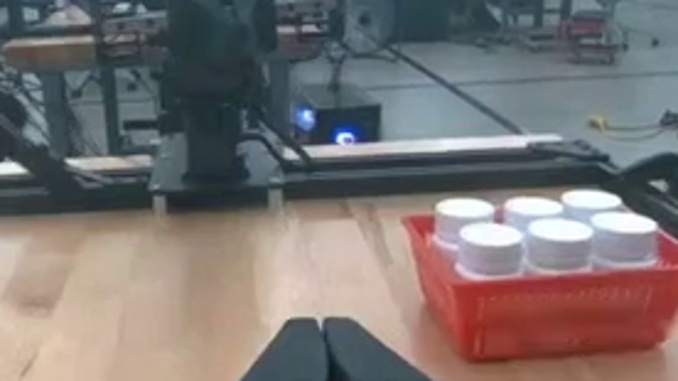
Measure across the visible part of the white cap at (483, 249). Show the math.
Physical size ~ 3.5 cm
Opposite edges: (458, 249), (522, 249)
Apparent size = 522 - 458 = 64 px
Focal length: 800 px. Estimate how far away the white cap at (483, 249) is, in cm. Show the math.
Distance from the camera = focal length * physical size / apparent size = 800 * 3.5 / 64 = 43.8 cm
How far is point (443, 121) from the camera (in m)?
4.031
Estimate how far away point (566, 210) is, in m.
0.506
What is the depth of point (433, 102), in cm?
443.0
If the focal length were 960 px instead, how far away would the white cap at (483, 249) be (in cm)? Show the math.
Distance from the camera = focal length * physical size / apparent size = 960 * 3.5 / 64 = 52.5 cm
